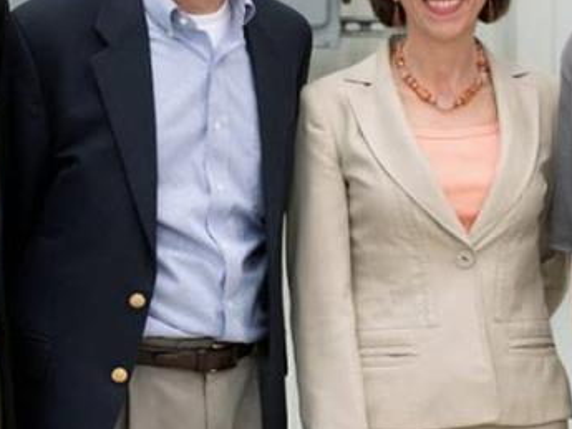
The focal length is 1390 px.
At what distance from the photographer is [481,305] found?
2.14 meters

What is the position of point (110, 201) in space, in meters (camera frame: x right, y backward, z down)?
(-0.26, -2.07, -0.02)

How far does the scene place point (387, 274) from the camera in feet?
7.09

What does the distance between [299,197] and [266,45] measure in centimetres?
25

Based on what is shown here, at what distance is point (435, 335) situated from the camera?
2.13 meters

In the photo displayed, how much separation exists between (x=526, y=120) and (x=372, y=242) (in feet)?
1.07

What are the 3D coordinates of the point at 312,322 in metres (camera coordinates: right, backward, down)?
(0.04, -2.16, 0.17)

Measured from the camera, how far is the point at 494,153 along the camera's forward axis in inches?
86.5

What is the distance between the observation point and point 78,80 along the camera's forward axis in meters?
2.12

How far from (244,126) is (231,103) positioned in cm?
4

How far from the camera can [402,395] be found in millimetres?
2121

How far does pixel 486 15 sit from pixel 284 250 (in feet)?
1.74

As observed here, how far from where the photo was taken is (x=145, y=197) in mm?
2051

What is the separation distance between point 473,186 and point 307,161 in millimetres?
263

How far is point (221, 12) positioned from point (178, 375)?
0.57 m

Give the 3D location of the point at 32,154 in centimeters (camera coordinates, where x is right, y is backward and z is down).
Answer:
(-38, -211, -9)

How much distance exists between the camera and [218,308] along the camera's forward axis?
2097 mm

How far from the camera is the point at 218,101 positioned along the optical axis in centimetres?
213
